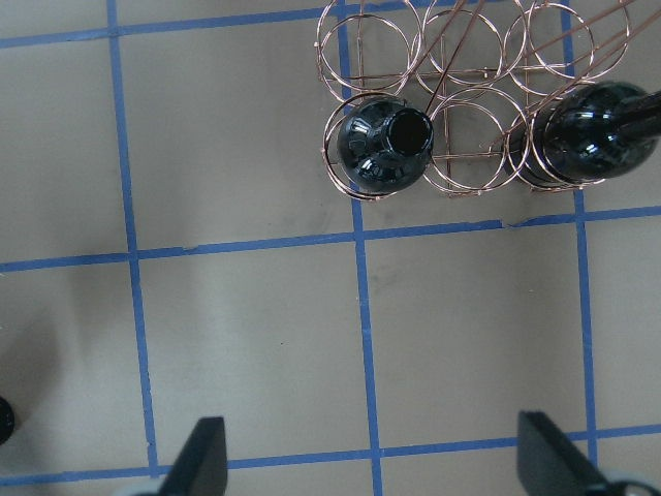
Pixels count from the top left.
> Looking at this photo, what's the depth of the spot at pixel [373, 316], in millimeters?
522 mm, roughly.
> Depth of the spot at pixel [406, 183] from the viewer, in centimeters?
That's 36.0 cm.
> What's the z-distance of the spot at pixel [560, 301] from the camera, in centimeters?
That's 52.0 cm.
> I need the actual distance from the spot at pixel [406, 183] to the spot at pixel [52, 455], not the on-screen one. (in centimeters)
Straight line: 49.2 cm.
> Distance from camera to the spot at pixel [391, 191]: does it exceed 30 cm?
Yes.
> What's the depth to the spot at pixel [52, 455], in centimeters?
The depth is 53.2 cm.
